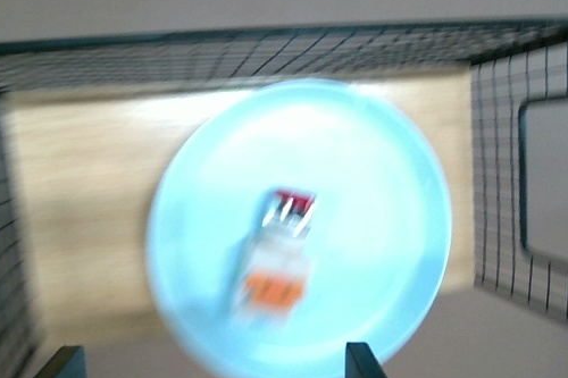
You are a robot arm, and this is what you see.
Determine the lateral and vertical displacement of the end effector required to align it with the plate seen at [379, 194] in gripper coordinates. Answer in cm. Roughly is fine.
10 to the right, 5 up
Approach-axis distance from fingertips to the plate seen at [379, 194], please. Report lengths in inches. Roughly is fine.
5
